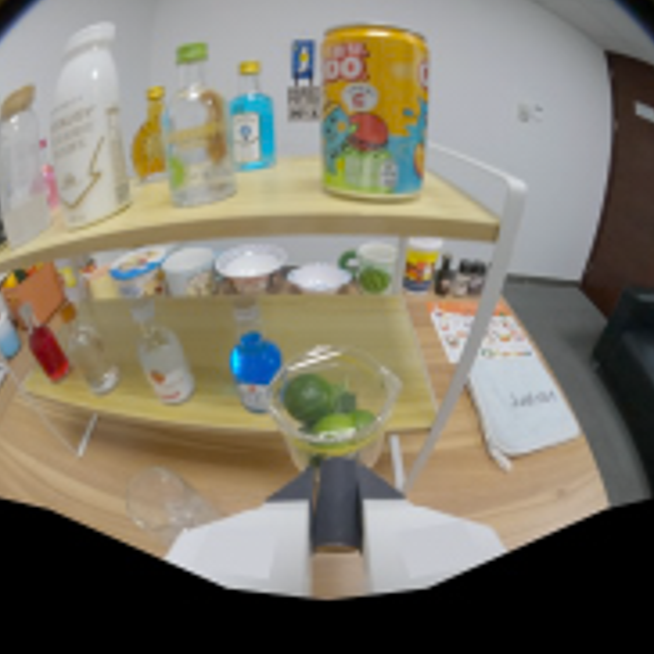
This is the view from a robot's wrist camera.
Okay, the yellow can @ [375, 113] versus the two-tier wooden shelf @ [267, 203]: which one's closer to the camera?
yellow can
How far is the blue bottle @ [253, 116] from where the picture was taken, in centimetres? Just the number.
20
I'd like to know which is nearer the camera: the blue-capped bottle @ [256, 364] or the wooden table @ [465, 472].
blue-capped bottle
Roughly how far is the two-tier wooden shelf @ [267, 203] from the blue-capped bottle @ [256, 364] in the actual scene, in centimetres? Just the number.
12
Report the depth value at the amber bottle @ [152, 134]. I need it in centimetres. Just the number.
20
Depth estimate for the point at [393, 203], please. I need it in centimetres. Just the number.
14
